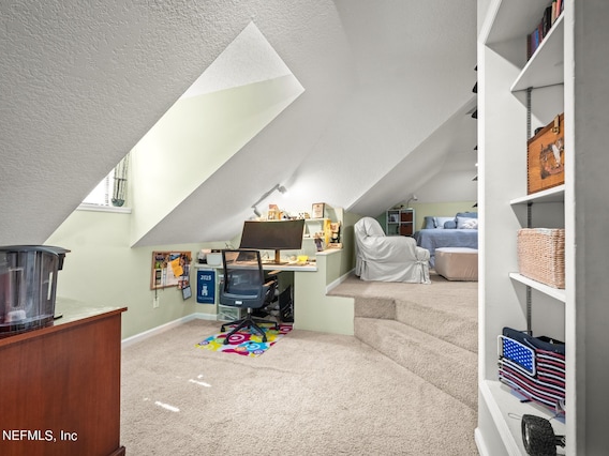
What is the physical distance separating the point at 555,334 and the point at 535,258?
0.47 meters

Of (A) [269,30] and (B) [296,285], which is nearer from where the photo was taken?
(A) [269,30]

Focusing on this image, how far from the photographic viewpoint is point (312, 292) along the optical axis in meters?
3.32

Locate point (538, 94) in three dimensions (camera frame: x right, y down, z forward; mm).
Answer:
(1099, -627, 1397)

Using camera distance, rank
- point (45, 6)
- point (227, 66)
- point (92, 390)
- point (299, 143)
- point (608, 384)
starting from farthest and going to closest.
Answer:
point (299, 143) → point (227, 66) → point (92, 390) → point (45, 6) → point (608, 384)

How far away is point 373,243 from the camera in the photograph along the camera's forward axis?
4.24 meters

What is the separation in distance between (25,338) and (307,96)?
2279 mm

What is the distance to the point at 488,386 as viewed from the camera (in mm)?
1429

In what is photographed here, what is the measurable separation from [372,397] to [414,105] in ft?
8.73

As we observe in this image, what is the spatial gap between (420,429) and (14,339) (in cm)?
193

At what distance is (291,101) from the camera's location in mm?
2343

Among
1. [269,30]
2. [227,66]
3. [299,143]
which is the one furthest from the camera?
[299,143]

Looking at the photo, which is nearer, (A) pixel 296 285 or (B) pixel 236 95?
(B) pixel 236 95

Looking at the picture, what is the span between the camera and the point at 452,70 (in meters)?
2.56

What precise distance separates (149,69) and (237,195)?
1.79 m

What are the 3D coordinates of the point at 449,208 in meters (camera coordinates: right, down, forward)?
(3.94, -0.54, 8.05)

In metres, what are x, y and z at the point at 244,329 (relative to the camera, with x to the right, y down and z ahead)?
(-0.68, 1.15, 3.36)

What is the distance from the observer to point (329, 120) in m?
3.10

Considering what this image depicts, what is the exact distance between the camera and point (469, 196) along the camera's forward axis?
778cm

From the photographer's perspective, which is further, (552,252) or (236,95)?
(236,95)

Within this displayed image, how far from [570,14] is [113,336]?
1942mm

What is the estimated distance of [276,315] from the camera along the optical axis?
12.8 ft

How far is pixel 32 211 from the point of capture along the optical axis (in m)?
1.68
